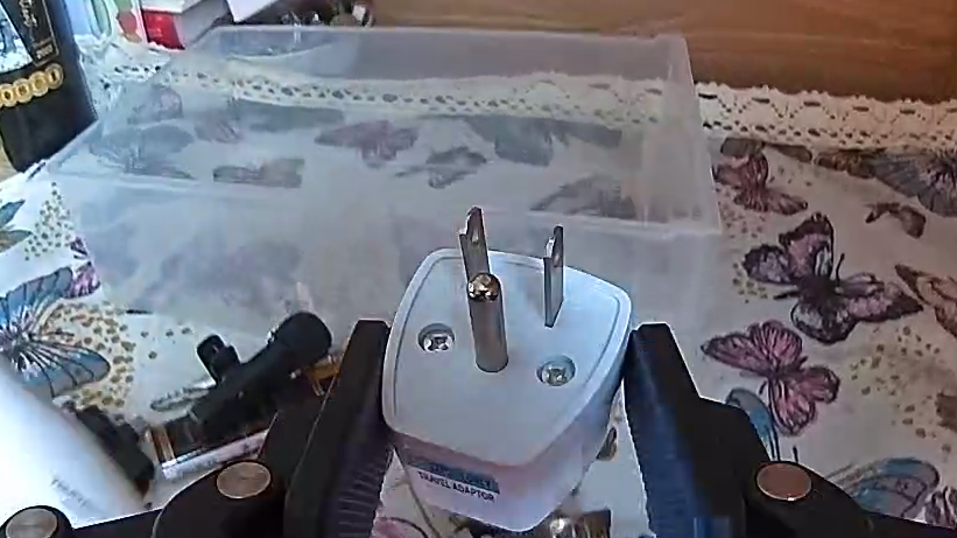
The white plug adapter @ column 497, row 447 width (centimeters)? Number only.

3.4

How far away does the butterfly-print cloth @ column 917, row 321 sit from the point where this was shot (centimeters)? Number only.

26.3

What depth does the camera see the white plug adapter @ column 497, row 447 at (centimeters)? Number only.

9.3

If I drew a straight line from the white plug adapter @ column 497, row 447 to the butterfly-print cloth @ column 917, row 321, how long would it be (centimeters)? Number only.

24.4

